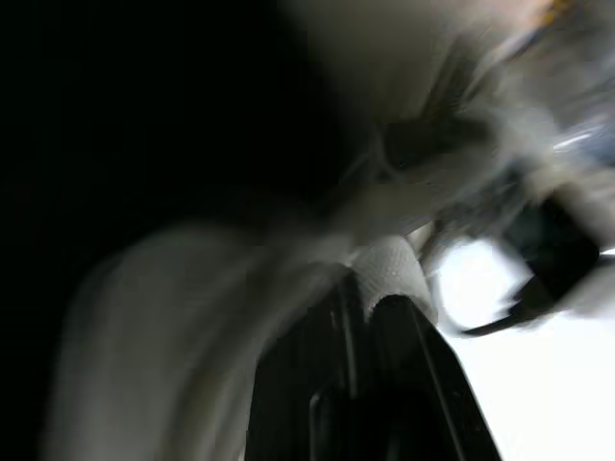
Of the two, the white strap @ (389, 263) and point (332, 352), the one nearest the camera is point (332, 352).
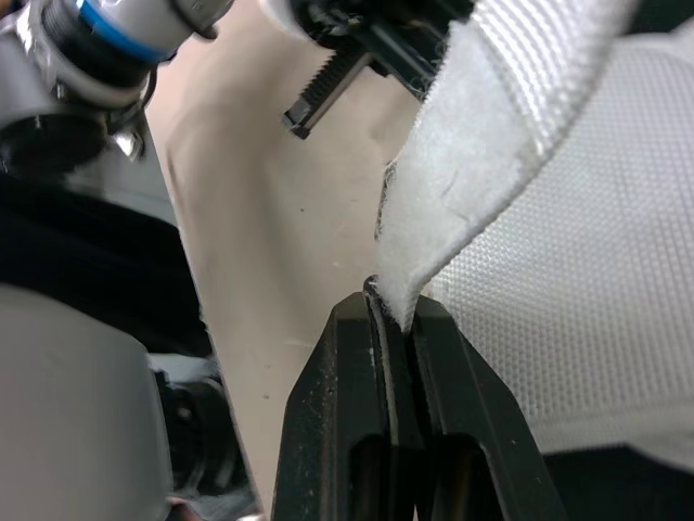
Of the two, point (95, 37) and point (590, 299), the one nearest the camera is point (590, 299).
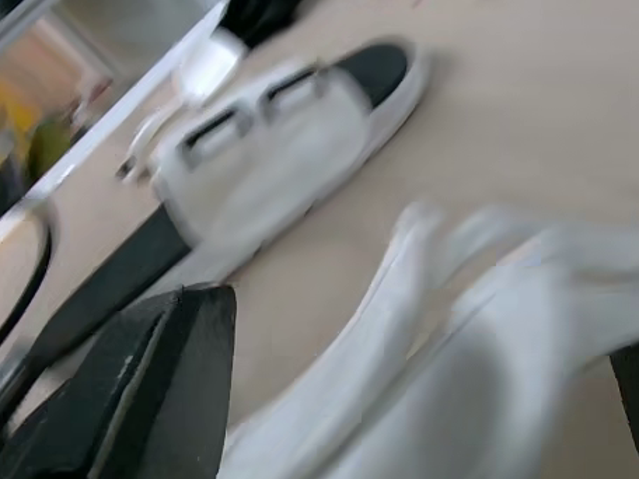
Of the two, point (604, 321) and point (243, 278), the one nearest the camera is point (604, 321).
